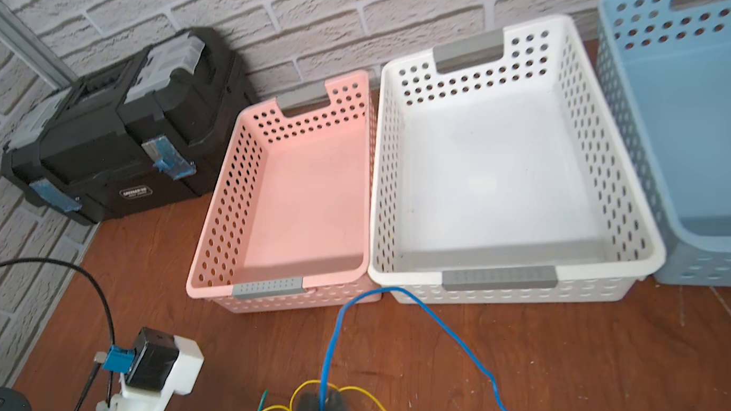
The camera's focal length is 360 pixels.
Please tell me the depth of the toolbox at x=117, y=148 as seen from the camera.
1. 783 mm 2. 515 mm 3. 338 mm 4. 222 mm
2
Between the white basket at x=510, y=214 and the pink basket at x=284, y=247, what's the distance?
1. 30 mm 2. 63 mm 3. 270 mm 4. 130 mm
3
What does the toolbox at x=117, y=148 measure across?
1. 104 mm 2. 240 mm 3. 158 mm
2
distance from camera to the pink basket at x=284, y=247?
1. 915 mm 2. 471 mm 3. 242 mm
2
What distance is the white basket at x=510, y=214 from the camera at?
1. 174 mm 2. 380 mm 3. 79 mm
2
